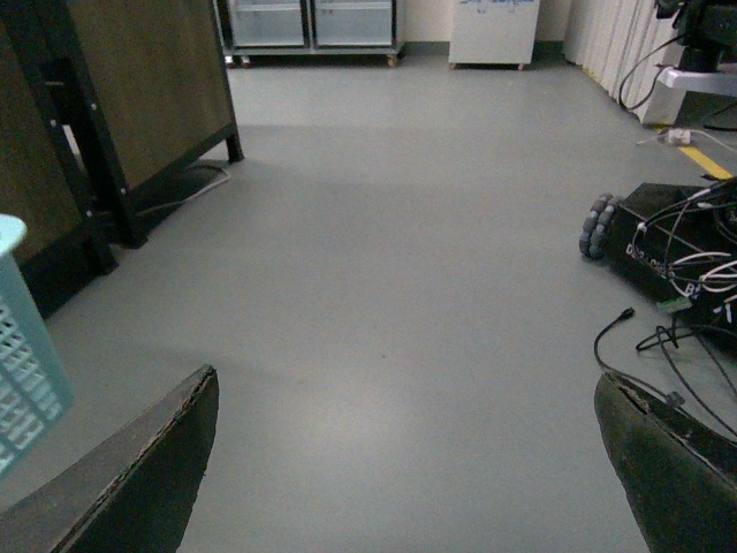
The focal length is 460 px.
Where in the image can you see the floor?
(403,230)

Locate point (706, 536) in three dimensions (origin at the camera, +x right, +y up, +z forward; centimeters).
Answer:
(5.3, -4.0, 7.1)

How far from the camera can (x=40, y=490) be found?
0.065m

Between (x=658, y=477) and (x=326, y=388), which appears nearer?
(x=658, y=477)

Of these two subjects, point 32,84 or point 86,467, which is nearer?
point 86,467

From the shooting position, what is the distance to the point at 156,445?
7.4 cm

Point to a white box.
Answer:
(495, 28)

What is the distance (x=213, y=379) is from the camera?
9.6 centimetres

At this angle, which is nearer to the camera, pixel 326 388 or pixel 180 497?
pixel 180 497

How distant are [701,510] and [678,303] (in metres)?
0.945

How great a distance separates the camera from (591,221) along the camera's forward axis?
3.481ft

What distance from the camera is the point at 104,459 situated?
0.229ft

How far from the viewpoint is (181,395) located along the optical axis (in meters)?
0.084

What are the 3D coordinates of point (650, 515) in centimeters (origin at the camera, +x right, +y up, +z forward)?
(5.1, -4.3, 8.3)

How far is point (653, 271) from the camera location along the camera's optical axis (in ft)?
3.032

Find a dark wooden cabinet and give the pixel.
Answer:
(151, 81)

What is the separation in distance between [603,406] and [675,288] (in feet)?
3.092

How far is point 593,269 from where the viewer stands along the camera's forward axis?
3.582ft

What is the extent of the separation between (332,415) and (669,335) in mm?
654
